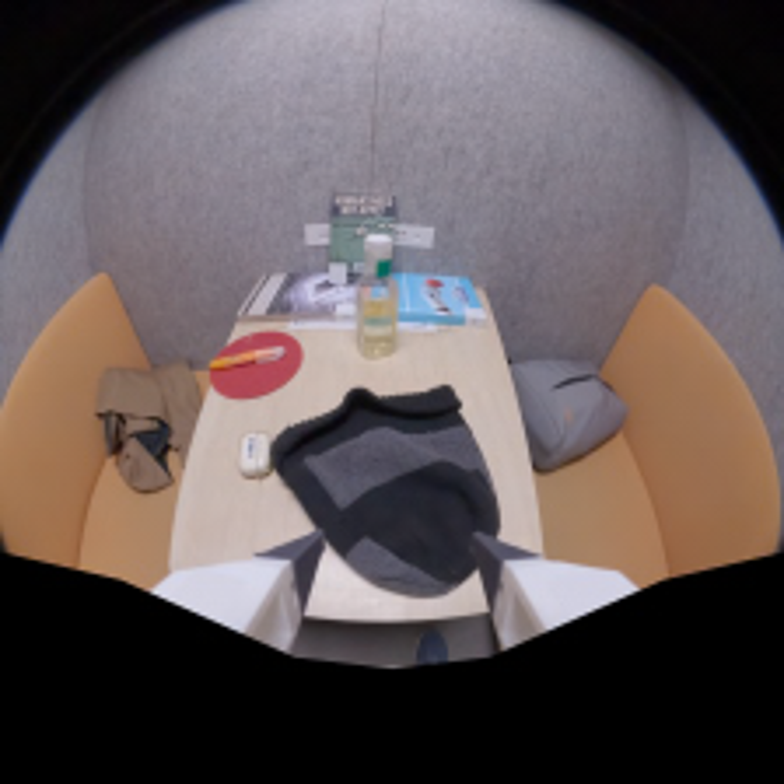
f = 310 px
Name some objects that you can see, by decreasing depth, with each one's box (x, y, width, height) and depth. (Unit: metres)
1. gray cushion: [511, 360, 115, 112], 0.631 m
2. blue booklet: [392, 273, 94, 53], 0.630 m
3. gray magazine: [238, 273, 119, 49], 0.620 m
4. brown bag: [98, 360, 102, 134], 0.616 m
5. green book: [329, 192, 67, 92], 0.568 m
6. red round mat: [210, 332, 94, 67], 0.464 m
7. clear plastic bottle: [357, 234, 42, 126], 0.430 m
8. white earbud case: [238, 434, 35, 46], 0.341 m
9. black and gray beanie: [273, 385, 227, 210], 0.327 m

